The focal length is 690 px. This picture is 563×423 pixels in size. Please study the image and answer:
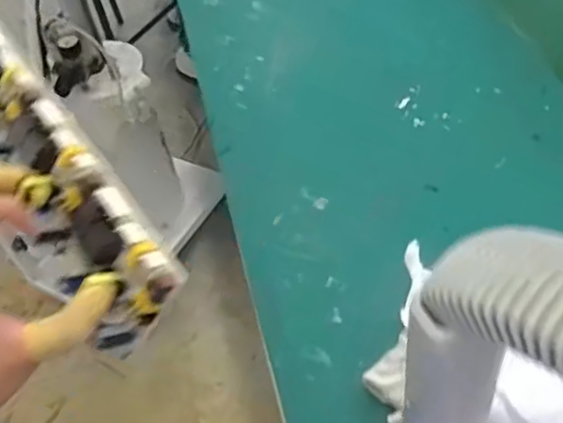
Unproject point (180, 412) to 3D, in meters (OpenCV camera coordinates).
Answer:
(-0.192, 0.384, 1.335)

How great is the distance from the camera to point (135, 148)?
4.576 feet

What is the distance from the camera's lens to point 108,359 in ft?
4.756

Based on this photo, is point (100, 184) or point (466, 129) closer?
point (100, 184)

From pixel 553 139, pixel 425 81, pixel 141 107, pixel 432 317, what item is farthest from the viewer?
pixel 141 107

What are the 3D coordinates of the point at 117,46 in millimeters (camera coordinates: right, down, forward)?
(-324, -326, 1352)

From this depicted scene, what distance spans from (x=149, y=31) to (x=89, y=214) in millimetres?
1720

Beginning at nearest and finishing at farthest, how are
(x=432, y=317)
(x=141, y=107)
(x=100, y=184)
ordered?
1. (x=432, y=317)
2. (x=100, y=184)
3. (x=141, y=107)

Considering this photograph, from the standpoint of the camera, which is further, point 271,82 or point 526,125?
point 271,82

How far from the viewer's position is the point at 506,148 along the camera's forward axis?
63.9cm

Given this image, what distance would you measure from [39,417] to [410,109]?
1072 millimetres

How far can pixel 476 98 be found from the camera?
2.246 feet

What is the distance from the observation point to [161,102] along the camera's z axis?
6.783 ft

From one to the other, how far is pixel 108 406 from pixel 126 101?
609 millimetres

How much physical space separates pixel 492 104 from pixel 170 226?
3.204 feet

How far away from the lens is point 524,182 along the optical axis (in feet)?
2.015

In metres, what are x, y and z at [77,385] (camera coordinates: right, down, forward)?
(-0.422, 0.360, 1.446)

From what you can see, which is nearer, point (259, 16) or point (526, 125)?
point (526, 125)

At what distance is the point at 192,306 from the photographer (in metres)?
1.464

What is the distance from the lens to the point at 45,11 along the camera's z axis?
1.152m

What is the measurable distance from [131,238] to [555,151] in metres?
0.425

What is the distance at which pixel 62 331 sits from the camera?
36.4 cm

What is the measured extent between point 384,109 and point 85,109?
751 mm
